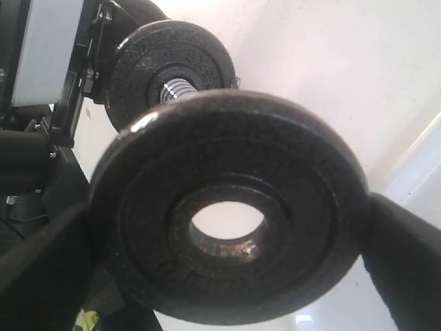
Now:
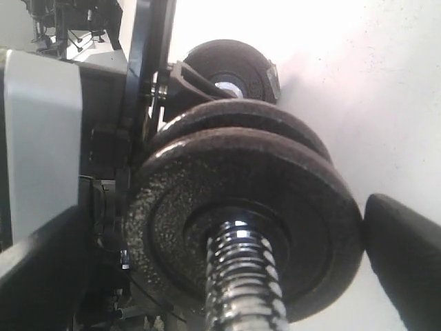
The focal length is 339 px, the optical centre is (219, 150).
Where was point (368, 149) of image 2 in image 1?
hidden
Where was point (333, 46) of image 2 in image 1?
[217, 30]
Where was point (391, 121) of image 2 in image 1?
[249, 87]
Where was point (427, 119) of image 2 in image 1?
[269, 88]
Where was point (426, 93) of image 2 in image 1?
[270, 71]
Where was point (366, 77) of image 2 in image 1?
[237, 56]
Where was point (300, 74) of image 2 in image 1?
hidden
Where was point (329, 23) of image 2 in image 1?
[215, 13]
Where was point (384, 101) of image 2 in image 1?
[246, 74]
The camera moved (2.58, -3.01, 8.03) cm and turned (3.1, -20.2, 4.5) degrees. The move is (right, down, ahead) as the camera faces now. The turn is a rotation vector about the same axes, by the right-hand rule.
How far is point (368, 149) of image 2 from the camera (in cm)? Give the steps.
In image 1: hidden, so can't triangulate
Depth: about 23.0 cm
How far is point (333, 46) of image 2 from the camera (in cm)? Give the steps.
In image 1: (217, 30)
Lens distortion: small
With the camera's turn undone = (217, 30) rotated by (-3.1, 20.2, -4.5) degrees = (331, 40)
Shift in y = 40 - 46 = -6 px, too small to triangulate
Depth: about 27.0 cm
